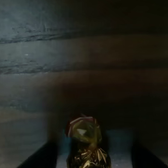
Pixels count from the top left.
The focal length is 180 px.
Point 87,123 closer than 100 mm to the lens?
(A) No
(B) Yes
B
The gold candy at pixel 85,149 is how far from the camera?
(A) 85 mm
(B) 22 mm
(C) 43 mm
A
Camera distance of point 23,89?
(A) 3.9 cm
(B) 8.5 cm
B
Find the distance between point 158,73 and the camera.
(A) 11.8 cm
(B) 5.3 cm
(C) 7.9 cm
C
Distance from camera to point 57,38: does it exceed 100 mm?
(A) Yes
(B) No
B
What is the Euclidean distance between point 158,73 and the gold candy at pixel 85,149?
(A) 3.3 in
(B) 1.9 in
B
